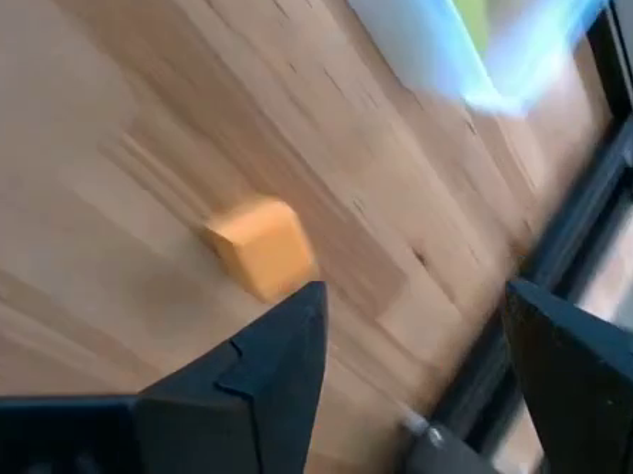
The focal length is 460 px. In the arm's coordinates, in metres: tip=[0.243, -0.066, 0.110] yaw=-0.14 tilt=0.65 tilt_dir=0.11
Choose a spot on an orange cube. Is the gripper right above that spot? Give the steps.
Orange cube: at (260, 247)
Where the gripper would land: (260, 224)
Error right in the picture ≈ -0.001 m
Error up in the picture ≈ -0.010 m
Picture right, in the arm's axes = (cos(yaw), sin(yaw)) = (cos(-0.14), sin(-0.14)) = (0.990, -0.140)
Picture up, in the arm's axes = (-sin(yaw), cos(yaw)) = (0.140, 0.990)
Move = error right · picture right + error up · picture up = -0.001 · (0.990, -0.140) + (-0.010) · (0.140, 0.990) = (-0.002, -0.010) m
Goal = tip + move = (0.243, -0.066) + (-0.002, -0.010) = (0.241, -0.076) m
Distance to move = √((-0.002)² + (-0.010)²) = 0.010 m
Lined up (within 0.02 m)? 0.010 < 0.02, so yes
